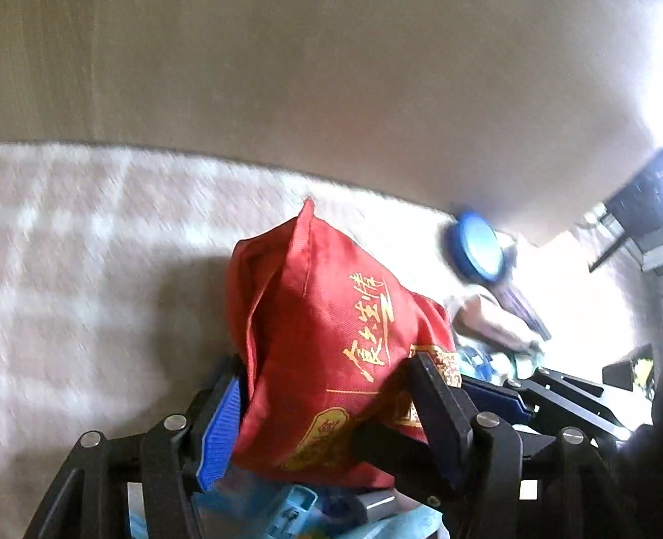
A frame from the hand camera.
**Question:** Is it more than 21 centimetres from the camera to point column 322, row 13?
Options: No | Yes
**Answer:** No

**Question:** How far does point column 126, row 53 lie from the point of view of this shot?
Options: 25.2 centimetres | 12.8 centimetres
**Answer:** 12.8 centimetres

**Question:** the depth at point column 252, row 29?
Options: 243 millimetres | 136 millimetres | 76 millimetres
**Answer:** 136 millimetres

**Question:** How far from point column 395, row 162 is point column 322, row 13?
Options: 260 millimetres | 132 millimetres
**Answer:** 132 millimetres

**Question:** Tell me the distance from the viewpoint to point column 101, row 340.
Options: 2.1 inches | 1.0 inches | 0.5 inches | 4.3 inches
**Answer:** 4.3 inches

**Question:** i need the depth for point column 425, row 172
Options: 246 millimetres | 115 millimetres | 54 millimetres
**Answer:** 246 millimetres

